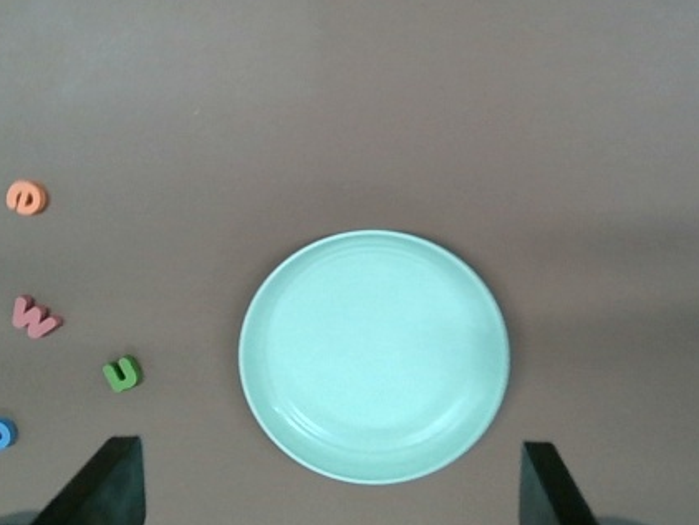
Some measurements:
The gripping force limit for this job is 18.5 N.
**Question:** How far from the camera would you say the green plate at 373,356 is? Give it in cm. Roughly is fine.
**Answer:** Along the camera's viewing axis, the green plate at 373,356 is 50cm out.

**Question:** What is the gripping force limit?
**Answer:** 18.5 N

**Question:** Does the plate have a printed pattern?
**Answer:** No, the plate is a plain turquoise with no printed pattern.

**Question:** Depth check: which is nearer the camera, the point at 249,512 or the point at 81,486?
**Answer:** In the depth comparison of the point at 249,512 and the point at 81,486, the closer one is the point at 81,486.

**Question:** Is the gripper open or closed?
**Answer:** Open

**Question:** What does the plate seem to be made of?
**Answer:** It seems to be made of smooth, slightly shiny plastic.

**Question:** Estimate how far from the lens the point at 648,116 is. Give it in cm. Roughly is fine.
**Answer:** Looking through the camera, the point at 648,116 is about 45cm away.

